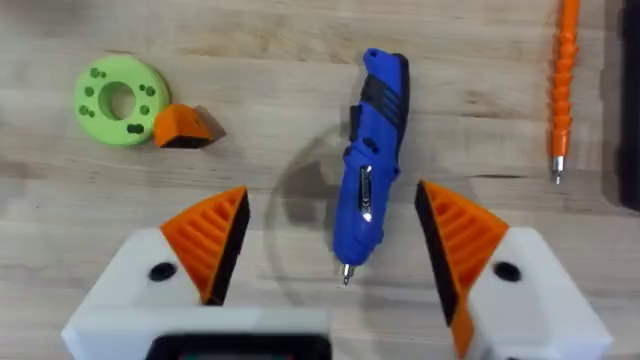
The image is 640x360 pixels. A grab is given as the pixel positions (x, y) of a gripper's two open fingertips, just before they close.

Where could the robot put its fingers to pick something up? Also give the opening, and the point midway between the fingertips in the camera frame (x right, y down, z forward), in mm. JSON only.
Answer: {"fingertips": [[160, 151], [186, 101]], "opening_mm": 49, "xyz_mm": [-132, -43, 319]}

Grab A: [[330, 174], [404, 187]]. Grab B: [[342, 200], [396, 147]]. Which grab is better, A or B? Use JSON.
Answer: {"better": "A", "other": "too_narrow"}

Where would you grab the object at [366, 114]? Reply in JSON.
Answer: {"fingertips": [[331, 168], [408, 178]]}

